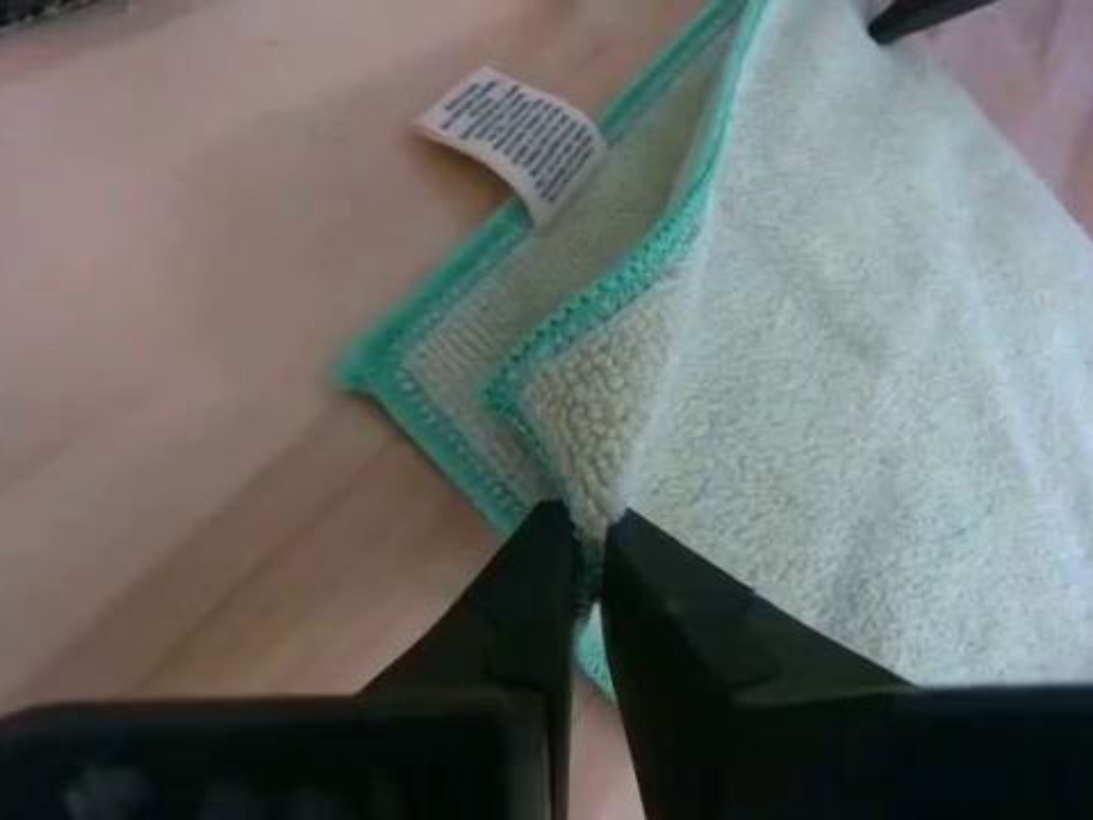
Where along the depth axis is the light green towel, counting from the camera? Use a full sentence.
In camera coordinates, the light green towel has a depth of 156 millimetres.
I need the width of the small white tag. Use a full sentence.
A gripper closing on the small white tag needs an opening of about 27 millimetres.
